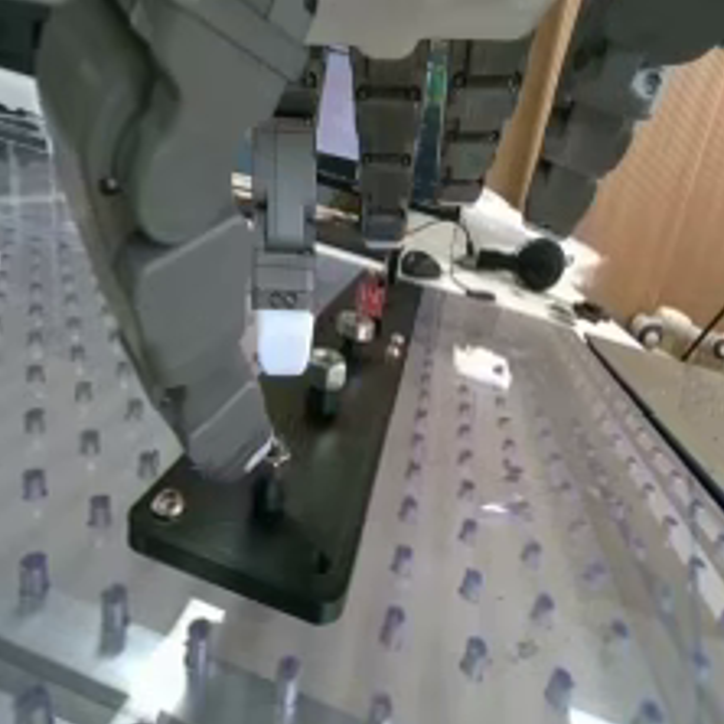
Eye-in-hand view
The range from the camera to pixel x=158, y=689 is 10.4 centimetres.
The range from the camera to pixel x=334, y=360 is 21.4 centimetres.
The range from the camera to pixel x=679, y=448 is 29.9 centimetres.
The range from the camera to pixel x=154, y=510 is 13.7 centimetres.
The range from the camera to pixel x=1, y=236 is 34.8 centimetres.
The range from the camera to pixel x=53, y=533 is 13.4 centimetres.
